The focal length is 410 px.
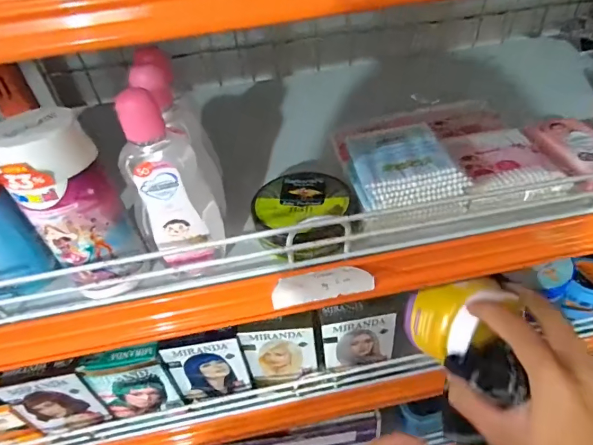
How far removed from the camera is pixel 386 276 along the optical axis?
30.3 cm

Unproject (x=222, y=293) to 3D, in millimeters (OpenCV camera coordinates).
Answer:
(-56, 54, 308)

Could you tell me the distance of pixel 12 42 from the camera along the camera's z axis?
163mm

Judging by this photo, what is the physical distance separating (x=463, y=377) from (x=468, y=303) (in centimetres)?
5.6

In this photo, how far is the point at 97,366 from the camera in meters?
0.343

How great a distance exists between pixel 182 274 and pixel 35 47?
169 mm

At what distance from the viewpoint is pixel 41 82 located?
0.517 m

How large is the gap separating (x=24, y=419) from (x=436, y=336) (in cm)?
36.8

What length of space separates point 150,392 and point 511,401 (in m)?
0.304

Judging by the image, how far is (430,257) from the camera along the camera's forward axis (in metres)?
0.303

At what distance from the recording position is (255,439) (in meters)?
0.469

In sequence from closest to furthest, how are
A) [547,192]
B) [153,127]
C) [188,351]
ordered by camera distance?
[153,127] < [547,192] < [188,351]

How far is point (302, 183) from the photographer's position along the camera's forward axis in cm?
31.8

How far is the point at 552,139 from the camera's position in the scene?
342 mm

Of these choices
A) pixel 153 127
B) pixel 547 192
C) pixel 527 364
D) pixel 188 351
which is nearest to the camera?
pixel 153 127

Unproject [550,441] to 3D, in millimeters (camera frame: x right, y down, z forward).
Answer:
(171, 147, 269)

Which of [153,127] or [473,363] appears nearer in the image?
[153,127]

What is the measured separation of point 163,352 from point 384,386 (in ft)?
0.729

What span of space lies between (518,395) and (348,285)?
0.456ft

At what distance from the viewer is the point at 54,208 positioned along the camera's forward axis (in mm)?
230

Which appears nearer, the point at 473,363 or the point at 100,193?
the point at 100,193

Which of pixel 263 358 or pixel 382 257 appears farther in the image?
pixel 263 358

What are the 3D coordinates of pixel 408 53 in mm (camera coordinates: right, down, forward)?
(154, -231, 553)
